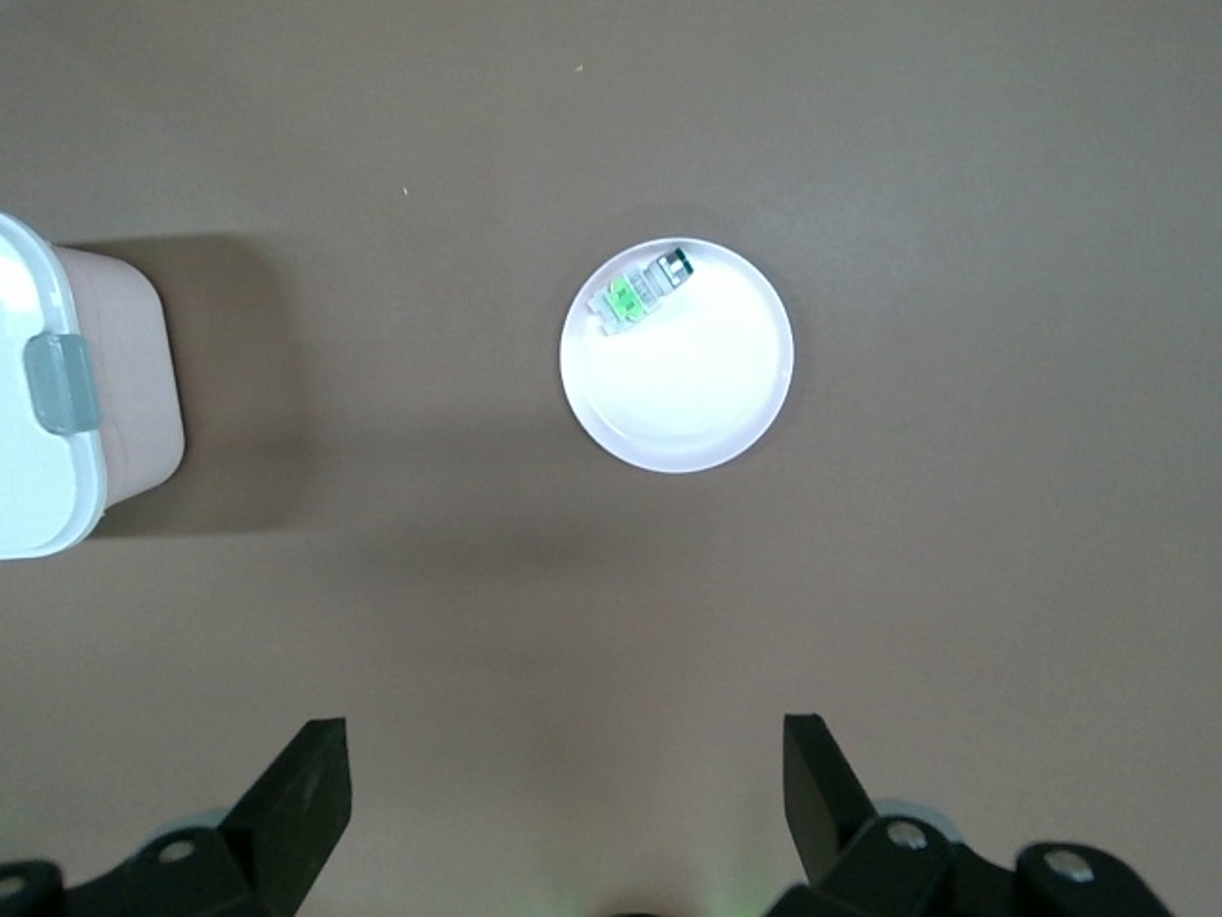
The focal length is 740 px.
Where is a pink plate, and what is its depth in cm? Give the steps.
Position in the image: (697, 392)
Edge pixels: (676, 237), (676, 472)
Apparent size = 472 - 237 = 235 px
Actual size ≈ 18.6 cm
Distance = focal length * actual size / apparent size = 740 * 18.6 / 235 = 58.6 cm
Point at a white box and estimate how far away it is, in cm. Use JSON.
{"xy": [58, 383], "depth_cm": 48.1}
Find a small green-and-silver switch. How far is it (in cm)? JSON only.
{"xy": [640, 291], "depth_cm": 56.8}
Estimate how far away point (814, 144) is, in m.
0.563
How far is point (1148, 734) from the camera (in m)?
0.630
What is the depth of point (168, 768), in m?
0.717
